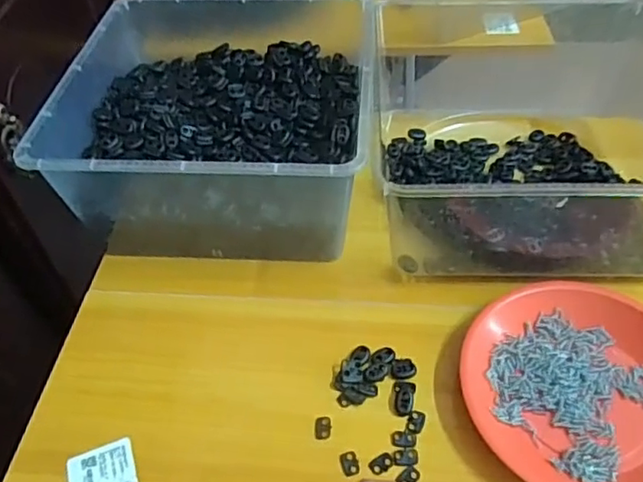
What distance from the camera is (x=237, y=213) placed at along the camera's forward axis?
55.6 cm

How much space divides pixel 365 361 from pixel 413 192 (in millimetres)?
153

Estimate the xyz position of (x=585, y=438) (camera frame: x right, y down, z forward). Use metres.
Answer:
(0.204, 0.153, 0.454)

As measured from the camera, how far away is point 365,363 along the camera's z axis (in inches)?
19.93

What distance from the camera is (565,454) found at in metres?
0.449

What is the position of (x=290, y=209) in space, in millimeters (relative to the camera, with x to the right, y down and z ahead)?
(-29, -30, 556)

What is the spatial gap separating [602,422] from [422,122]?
15.78 inches

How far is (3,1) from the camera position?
62.7cm

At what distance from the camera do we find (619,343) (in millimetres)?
506

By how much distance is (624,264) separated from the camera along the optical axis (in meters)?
0.541

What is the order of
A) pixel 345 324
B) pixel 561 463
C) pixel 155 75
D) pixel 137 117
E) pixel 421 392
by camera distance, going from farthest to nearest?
pixel 155 75 → pixel 137 117 → pixel 345 324 → pixel 421 392 → pixel 561 463

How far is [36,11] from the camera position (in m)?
0.685

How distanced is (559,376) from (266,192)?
29.8 cm

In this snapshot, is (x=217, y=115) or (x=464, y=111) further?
(x=464, y=111)

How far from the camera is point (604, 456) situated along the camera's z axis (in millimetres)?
443

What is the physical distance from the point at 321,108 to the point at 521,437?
0.372 metres

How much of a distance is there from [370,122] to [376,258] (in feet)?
0.481

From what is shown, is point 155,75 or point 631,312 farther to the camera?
point 155,75

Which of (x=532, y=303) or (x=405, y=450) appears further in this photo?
(x=532, y=303)

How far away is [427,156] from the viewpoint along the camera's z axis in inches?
26.21

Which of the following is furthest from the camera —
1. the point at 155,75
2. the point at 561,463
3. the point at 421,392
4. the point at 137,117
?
the point at 155,75

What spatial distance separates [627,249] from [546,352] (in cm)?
13.0

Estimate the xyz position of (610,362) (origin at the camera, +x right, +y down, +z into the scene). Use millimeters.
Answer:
(248, 104, 503)
